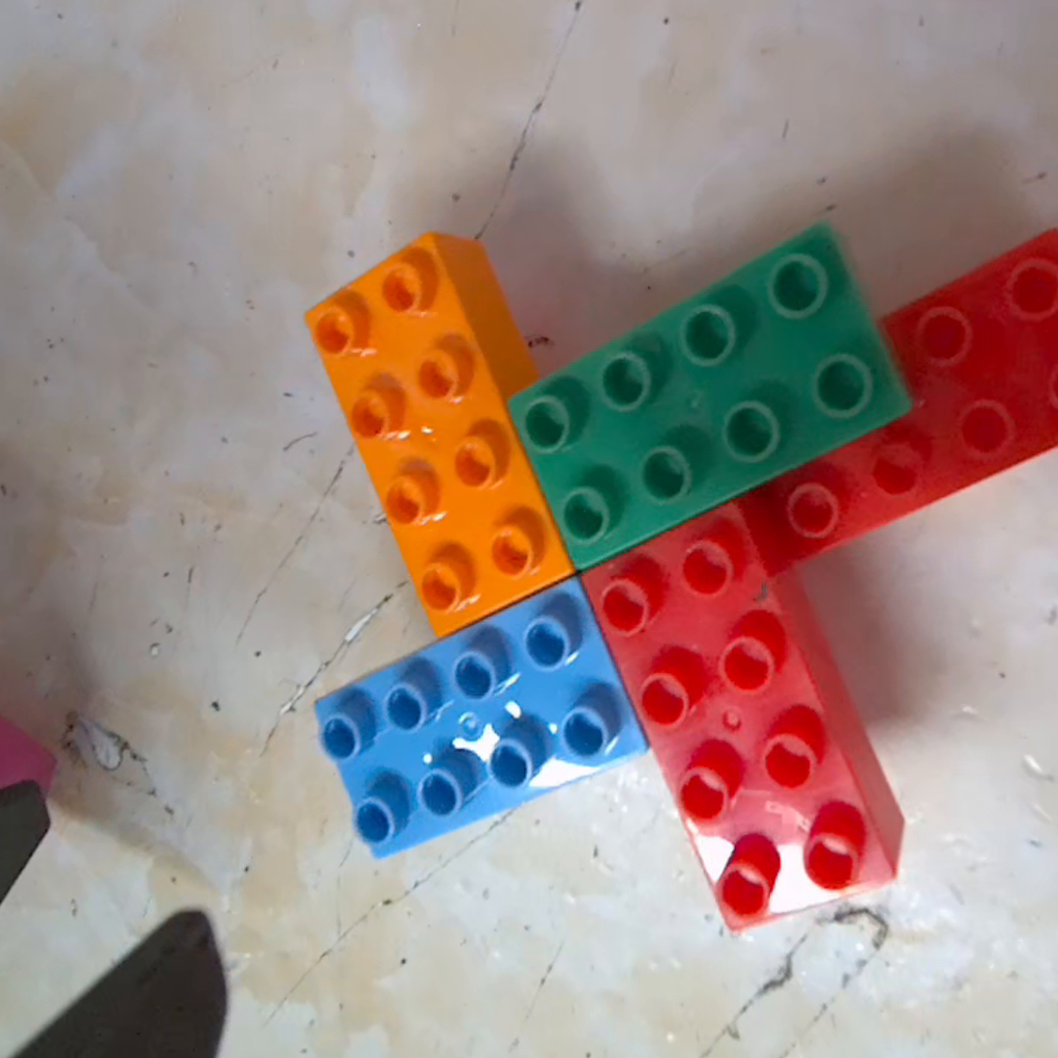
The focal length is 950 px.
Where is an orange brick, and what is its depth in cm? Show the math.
Pixel: (419, 337)
Edge pixels: (385, 262), (525, 596)
Size in pixels = √((525 - 385)² + (596 - 262)²) = 362 px
True size ≈ 6.2 cm
Distance from the camera = focal length × true size / size in pixels = 950 × 6.2 / 362 = 16.3 cm
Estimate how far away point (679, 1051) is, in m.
0.210
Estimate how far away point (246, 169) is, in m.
0.227
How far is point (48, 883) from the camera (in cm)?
26.6
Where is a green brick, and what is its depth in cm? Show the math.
Pixel: (756, 373)
Edge pixels: (539, 477), (871, 315)
Size in pixels = √((871 - 539)² + (477 - 315)²) = 369 px
True size ≈ 6.2 cm
Distance from the camera = focal length × true size / size in pixels = 950 × 6.2 / 369 = 16.0 cm
